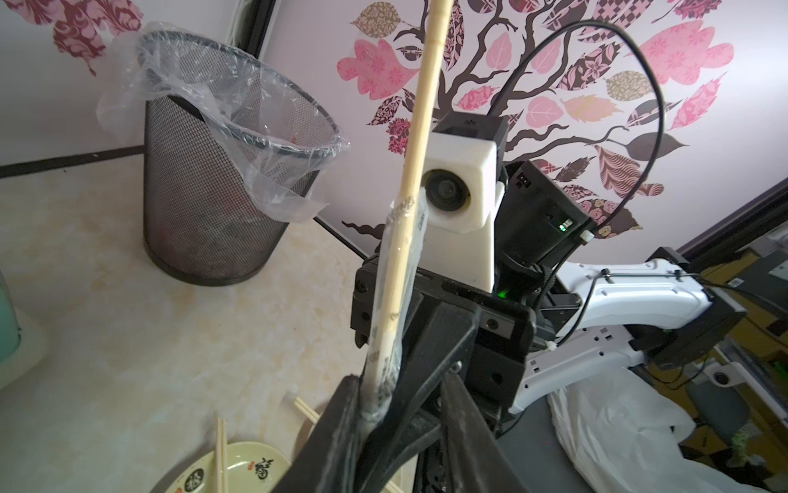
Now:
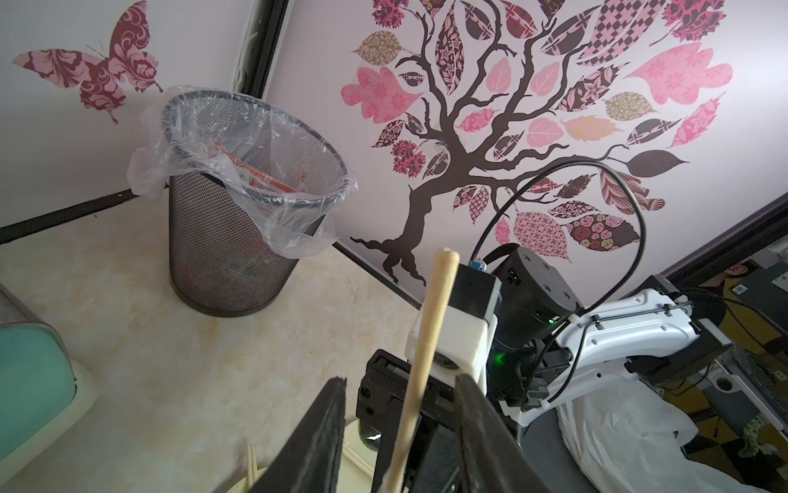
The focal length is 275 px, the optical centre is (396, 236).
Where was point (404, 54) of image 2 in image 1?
[403, 27]
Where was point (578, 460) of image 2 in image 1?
[572, 457]
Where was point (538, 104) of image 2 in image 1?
[538, 82]
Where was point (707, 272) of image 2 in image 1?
[706, 260]
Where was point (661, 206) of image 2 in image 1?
[660, 192]
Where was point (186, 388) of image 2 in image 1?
[152, 354]
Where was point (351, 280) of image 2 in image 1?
[341, 262]
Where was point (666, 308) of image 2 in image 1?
[677, 275]
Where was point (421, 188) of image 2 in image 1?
hidden
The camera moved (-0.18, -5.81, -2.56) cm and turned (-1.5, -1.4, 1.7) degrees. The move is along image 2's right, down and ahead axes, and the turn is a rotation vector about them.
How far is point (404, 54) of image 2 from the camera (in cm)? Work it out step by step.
Same point in image 1: (403, 27)
Lens distortion: small, but non-square pixels can throw off triangulation
Depth ≈ 57.9 cm
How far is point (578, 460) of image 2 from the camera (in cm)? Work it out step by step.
Same point in image 1: (572, 457)
Lens distortion: small, but non-square pixels can throw off triangulation
Depth ≈ 67.0 cm
